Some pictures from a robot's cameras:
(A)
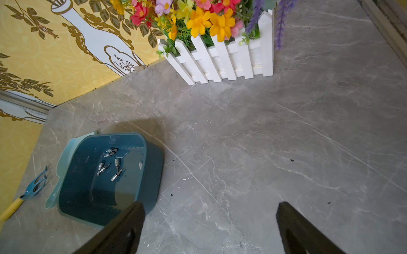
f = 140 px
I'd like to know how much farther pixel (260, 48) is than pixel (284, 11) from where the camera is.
105 mm
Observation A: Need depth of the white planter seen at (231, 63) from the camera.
283 mm
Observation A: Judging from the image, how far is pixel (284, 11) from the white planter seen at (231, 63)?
148 mm
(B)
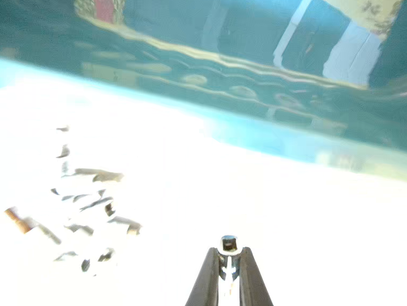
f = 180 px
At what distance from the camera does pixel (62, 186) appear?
131 mm
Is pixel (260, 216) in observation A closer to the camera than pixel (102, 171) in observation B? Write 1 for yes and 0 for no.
0
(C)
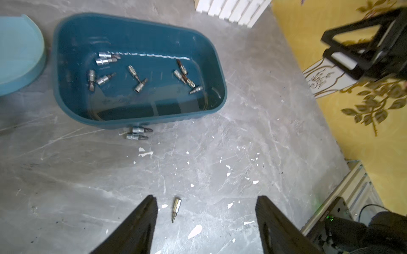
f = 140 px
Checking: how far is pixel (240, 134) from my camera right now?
340 mm
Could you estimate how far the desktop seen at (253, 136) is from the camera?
353 mm
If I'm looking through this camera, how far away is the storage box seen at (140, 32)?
253 mm
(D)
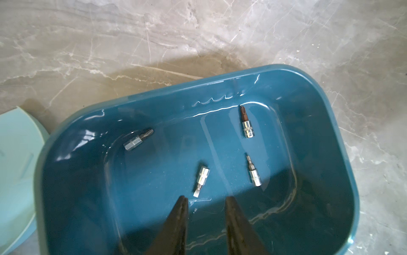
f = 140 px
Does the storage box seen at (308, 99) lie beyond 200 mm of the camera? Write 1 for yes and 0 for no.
0
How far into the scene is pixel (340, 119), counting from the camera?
213 mm
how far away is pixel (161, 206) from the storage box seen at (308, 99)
192 mm
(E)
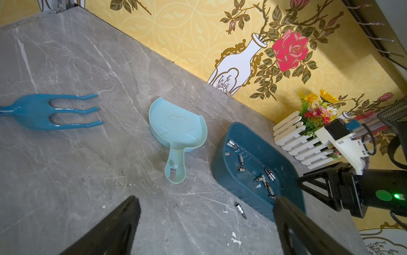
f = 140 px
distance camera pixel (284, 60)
504 mm
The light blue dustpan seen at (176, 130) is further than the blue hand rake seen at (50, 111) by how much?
118 mm
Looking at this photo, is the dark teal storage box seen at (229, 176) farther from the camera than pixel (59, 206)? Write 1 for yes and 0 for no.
1
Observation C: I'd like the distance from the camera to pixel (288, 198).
342 mm
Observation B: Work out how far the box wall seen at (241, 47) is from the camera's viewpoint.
89 mm
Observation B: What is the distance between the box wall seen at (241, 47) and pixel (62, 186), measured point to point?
137 mm
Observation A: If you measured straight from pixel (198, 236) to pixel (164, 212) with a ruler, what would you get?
82 mm
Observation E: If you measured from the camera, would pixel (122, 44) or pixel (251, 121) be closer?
pixel (122, 44)
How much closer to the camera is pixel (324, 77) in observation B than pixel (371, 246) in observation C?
179 mm
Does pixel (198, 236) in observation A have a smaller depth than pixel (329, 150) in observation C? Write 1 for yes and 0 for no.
1
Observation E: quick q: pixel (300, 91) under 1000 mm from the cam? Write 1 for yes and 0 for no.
1
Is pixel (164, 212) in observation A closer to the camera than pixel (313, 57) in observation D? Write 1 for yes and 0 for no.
0
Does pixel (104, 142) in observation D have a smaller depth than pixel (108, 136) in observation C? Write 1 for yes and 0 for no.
1
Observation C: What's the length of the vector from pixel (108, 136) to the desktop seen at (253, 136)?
304 mm
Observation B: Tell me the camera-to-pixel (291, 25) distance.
82 mm
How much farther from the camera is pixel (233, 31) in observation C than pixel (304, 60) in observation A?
160 mm
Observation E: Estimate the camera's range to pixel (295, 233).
75 mm
